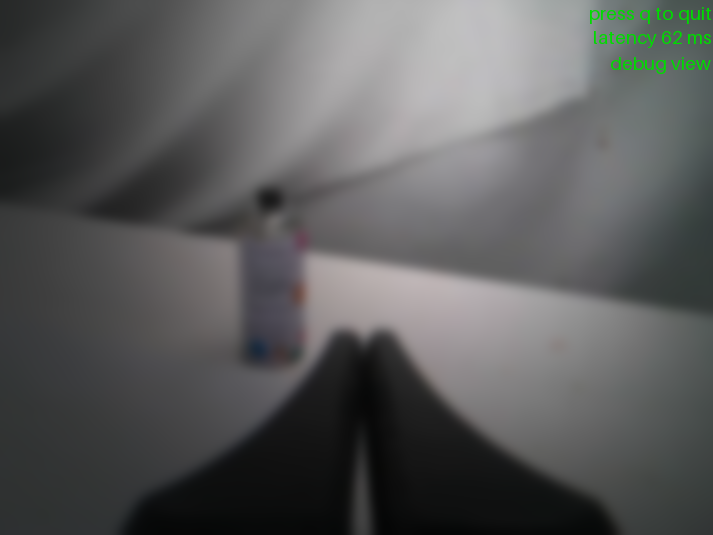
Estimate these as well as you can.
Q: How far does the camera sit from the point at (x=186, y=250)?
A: 753 mm
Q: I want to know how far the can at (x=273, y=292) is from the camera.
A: 472 mm
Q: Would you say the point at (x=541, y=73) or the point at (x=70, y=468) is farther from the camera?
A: The point at (x=541, y=73)
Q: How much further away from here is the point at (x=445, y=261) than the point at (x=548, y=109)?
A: 151 mm
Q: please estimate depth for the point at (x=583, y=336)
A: 577 mm
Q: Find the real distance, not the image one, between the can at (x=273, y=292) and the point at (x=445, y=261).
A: 601 mm
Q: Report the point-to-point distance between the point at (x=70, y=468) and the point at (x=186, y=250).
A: 404 mm
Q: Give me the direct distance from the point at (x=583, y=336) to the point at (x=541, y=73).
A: 457 mm
